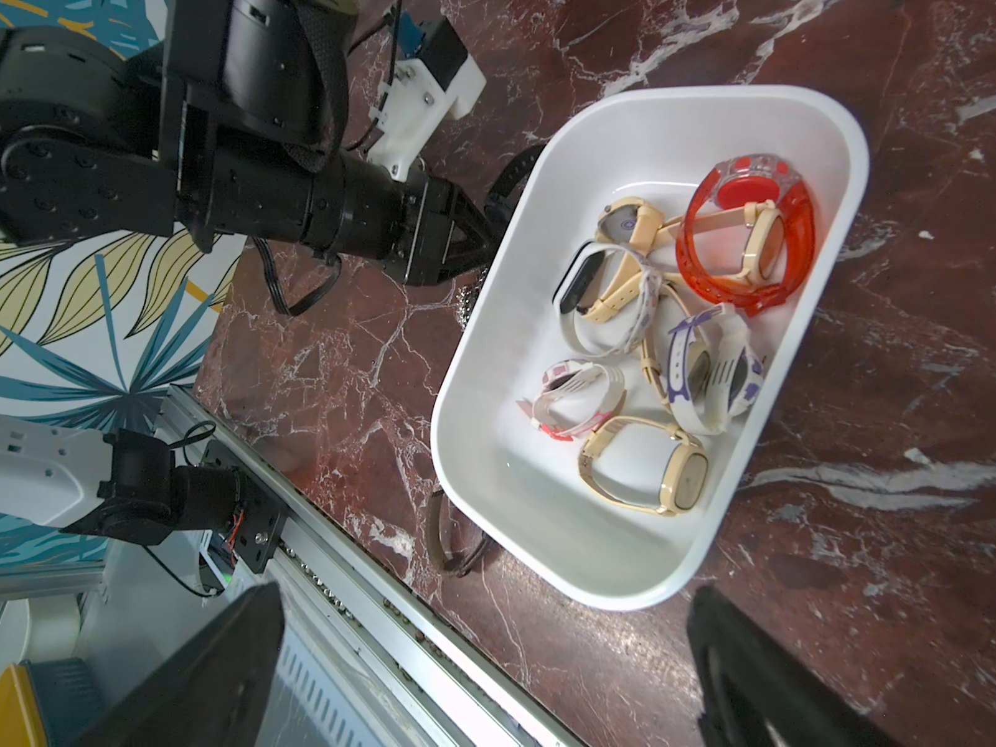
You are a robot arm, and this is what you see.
Query: Which one's nearer, the brown strap at <451, 566> or the white storage box at <642, 146>?
Result: the white storage box
Query: What's the actual width across the white storage box at <642, 146>? (in millimeters)
Result: roughly 163 mm
Query: Figure out the length of the white storage box at <642, 146>. (in millimeters)
Result: roughly 244 mm
